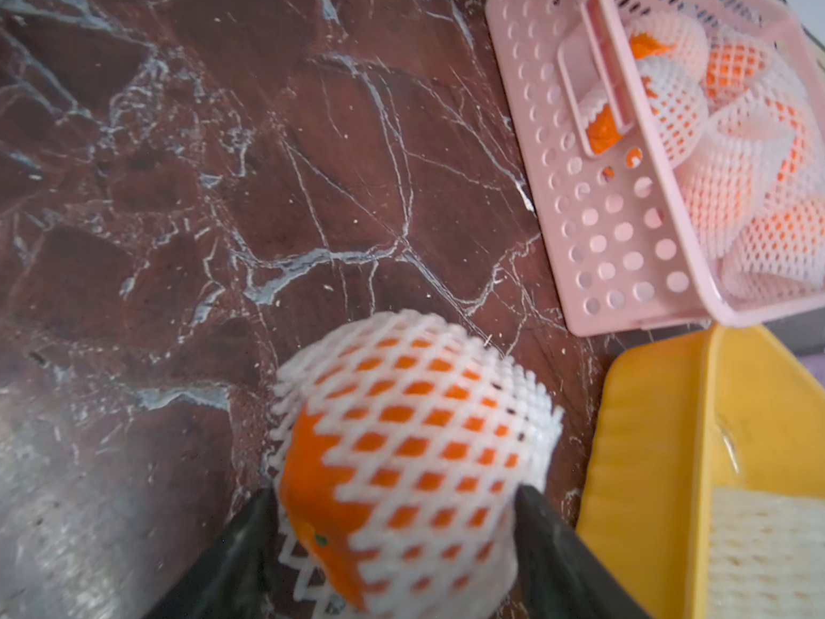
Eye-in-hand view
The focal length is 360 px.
the yellow tray @ (694, 381) offset left or right (centimeters; positive means right) ... 14.1
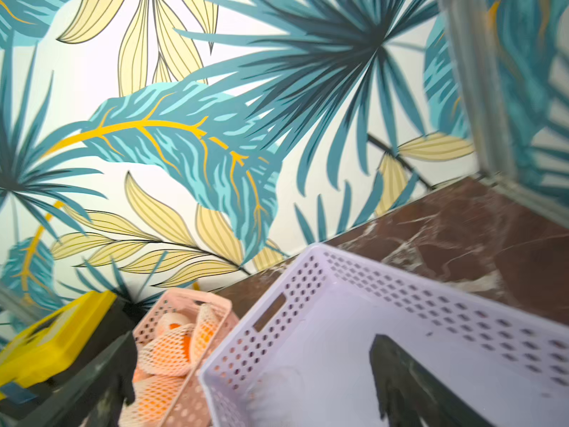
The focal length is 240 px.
the pink basket @ (189, 412) offset left or right (centimeters; positive means right) ... -8.8
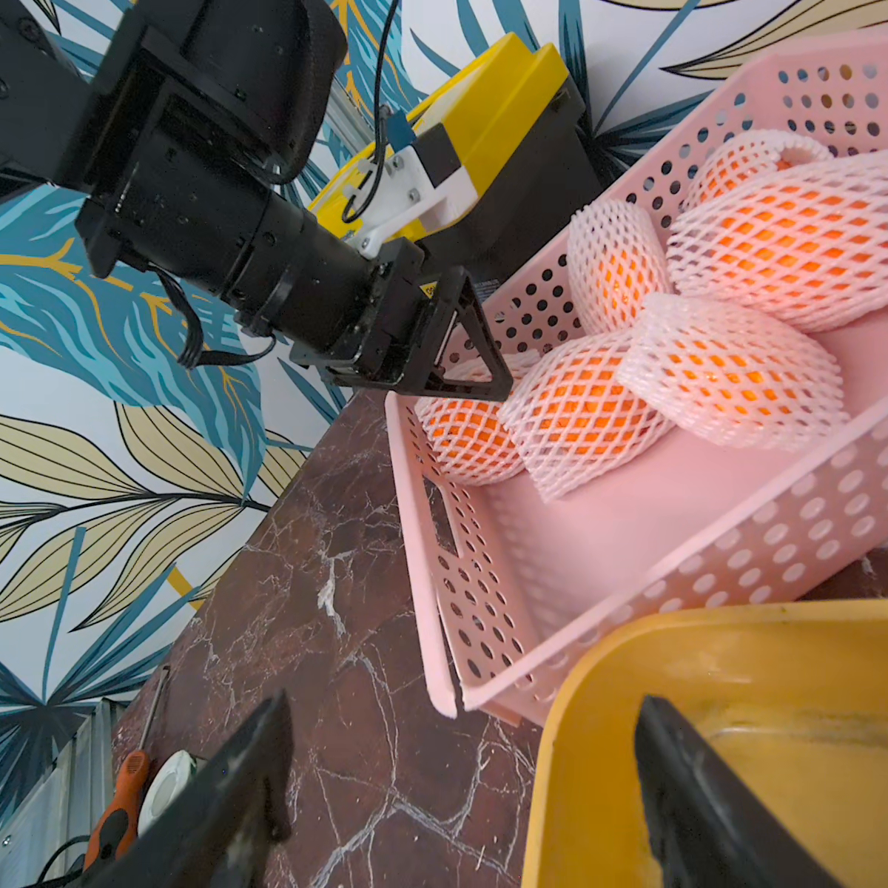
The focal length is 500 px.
the pink basket @ (645, 534) offset left or right (centimeters; count right as positive) ... 10.0
